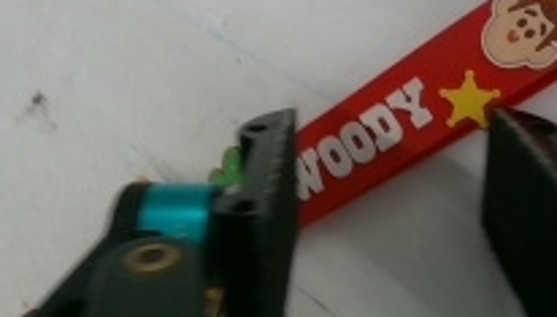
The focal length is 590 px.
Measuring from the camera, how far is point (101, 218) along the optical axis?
144mm

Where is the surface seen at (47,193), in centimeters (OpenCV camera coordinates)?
(-5.7, 0.9, 15.3)

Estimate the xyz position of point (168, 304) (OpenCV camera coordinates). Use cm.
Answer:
(-1.1, 1.5, 6.2)

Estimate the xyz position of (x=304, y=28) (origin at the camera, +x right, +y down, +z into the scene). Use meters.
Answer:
(0.006, -0.029, 0.129)

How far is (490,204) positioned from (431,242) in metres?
0.020

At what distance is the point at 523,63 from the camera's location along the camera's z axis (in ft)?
0.330

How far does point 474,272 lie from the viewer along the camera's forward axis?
0.349 ft

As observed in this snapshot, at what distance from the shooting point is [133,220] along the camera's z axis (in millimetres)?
82

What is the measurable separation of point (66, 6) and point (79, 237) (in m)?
0.062

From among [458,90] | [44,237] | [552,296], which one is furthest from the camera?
[44,237]

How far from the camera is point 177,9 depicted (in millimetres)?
145

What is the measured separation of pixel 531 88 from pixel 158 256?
6.8cm

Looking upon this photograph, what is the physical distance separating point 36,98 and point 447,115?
0.358 feet

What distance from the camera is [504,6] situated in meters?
0.100

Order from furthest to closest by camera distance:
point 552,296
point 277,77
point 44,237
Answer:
point 44,237 > point 277,77 > point 552,296

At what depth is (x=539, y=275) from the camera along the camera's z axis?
0.247 ft

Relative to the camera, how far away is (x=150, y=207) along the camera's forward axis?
3.28 inches

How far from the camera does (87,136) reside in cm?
15.0

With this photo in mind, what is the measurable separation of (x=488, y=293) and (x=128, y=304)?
0.069m

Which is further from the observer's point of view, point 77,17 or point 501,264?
point 77,17

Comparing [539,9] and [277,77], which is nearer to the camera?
[539,9]

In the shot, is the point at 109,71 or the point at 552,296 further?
the point at 109,71

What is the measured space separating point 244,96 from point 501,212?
0.218 feet
